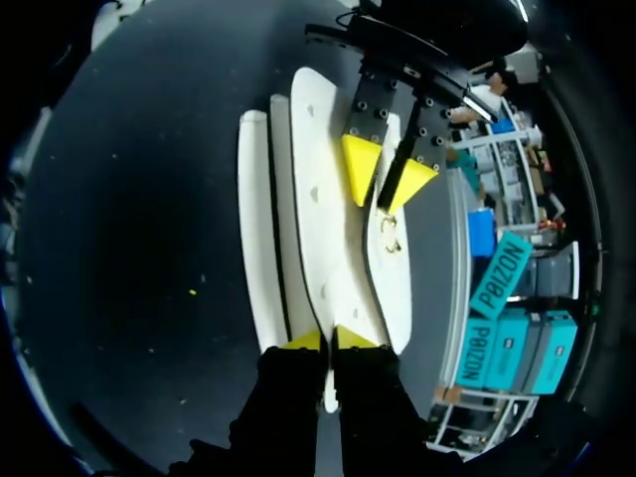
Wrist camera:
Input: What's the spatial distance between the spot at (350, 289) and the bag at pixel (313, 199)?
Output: approximately 2.3 inches
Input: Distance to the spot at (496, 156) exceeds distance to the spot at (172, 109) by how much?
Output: approximately 68.2 inches
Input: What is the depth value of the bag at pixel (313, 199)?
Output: approximately 4.0 inches
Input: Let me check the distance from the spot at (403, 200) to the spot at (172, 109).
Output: approximately 6.4 inches
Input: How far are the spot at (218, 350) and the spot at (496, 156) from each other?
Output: approximately 118.0 inches
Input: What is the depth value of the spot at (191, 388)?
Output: approximately 3.6 inches
